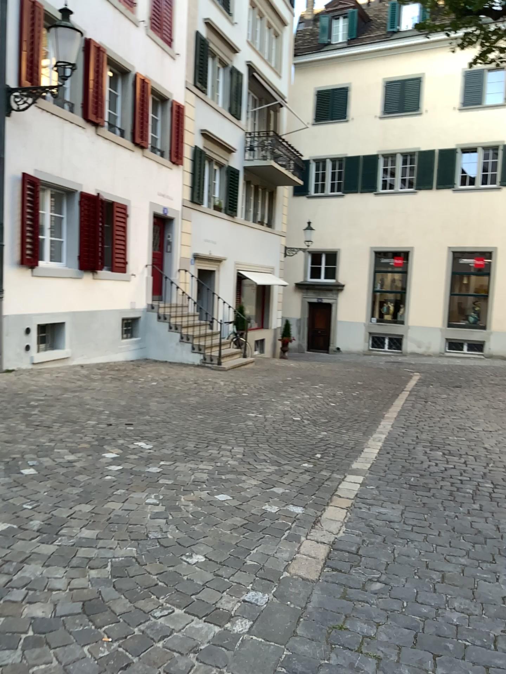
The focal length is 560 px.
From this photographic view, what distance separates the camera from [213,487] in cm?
366

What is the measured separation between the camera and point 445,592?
2490mm

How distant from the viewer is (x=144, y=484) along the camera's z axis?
3.62 metres

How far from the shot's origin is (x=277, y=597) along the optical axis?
7.81 feet

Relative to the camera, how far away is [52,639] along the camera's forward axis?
1992 millimetres

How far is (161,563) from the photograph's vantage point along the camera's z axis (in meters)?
2.56

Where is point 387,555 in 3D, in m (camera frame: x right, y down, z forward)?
(0.68, 1.14, 2.85)

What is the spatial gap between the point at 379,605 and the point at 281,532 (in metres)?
0.76

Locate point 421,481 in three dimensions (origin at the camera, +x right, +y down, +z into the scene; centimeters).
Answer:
(120, 108, 400)

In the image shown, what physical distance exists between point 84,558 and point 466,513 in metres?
2.23

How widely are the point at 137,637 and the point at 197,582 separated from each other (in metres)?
0.43

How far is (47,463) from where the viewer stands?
3.88m

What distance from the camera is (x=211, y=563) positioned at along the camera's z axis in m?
2.61

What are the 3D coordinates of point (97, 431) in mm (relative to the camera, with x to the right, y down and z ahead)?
(-1327, 879, 4848)

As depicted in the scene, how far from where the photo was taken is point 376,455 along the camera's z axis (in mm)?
4668
